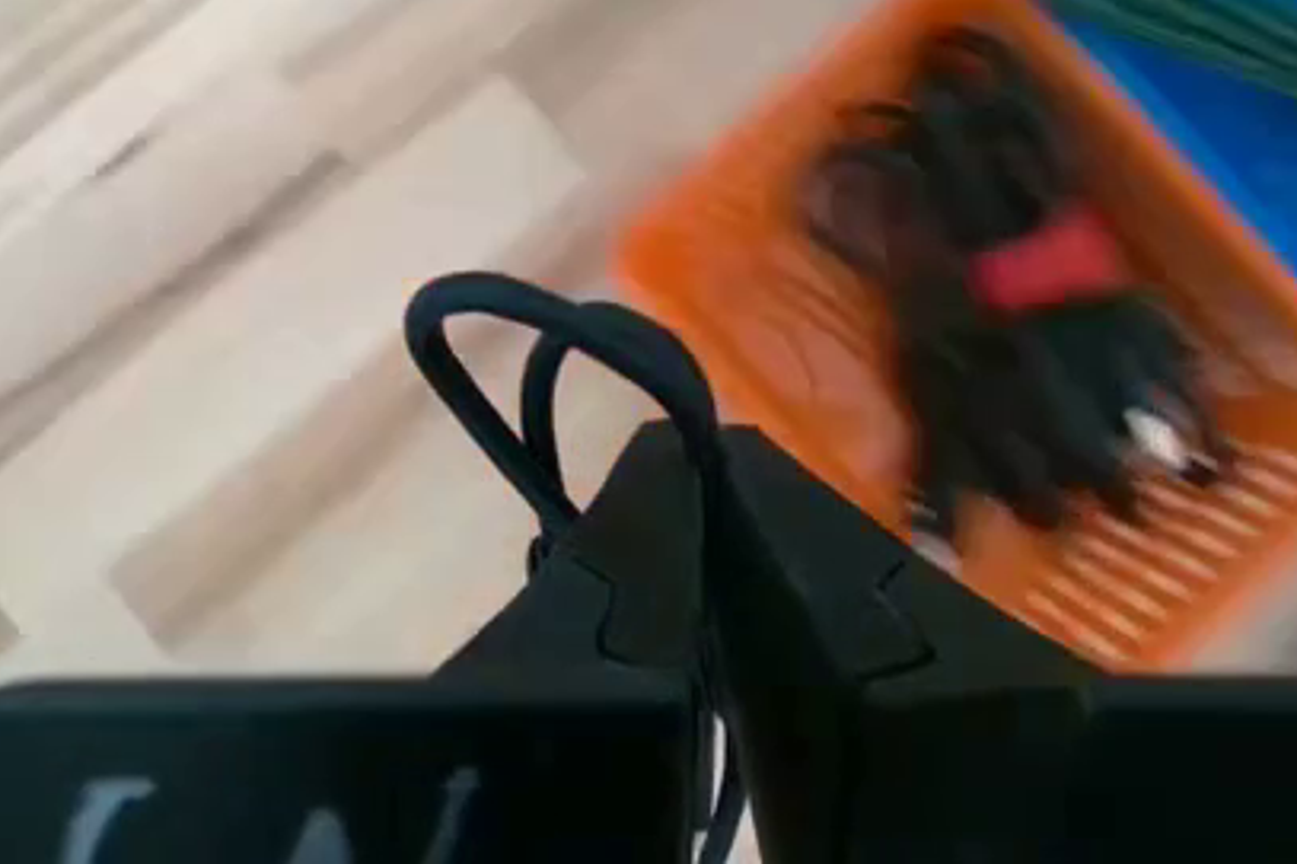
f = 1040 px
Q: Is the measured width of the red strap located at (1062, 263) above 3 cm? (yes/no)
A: No.
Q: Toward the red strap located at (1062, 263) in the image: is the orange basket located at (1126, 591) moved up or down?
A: Up.
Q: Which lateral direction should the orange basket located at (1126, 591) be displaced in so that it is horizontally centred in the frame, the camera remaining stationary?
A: Left.
